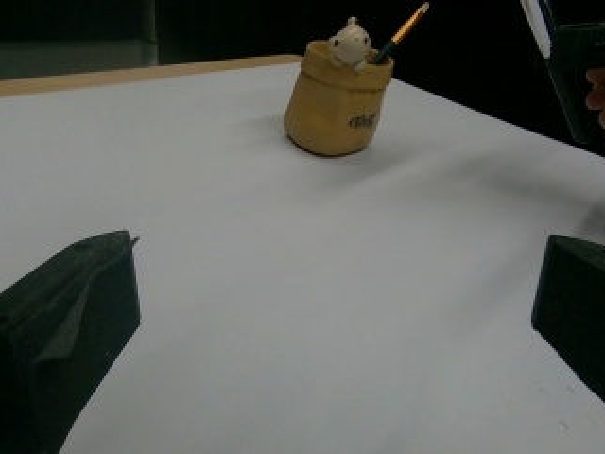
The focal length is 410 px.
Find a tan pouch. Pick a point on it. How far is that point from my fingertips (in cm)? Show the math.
Where the fingertips would meet: at (328, 254), depth ≈ 11.4 cm
Tan pouch: at (335, 99), depth ≈ 32.2 cm
Ahead = object depth - fingertip depth = 32.2 - 11.4 = 20.8 cm
Right of the fingertips ≈ 2.3 cm
Down from the fingertips ≈ -10.8 cm
Total distance = √(ahead² + right² + down²) = √(20.8² + 2.3² + (-10.8)²) = 23.5 cm
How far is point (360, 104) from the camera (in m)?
0.329
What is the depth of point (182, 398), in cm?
16.0
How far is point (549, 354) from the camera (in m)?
0.213
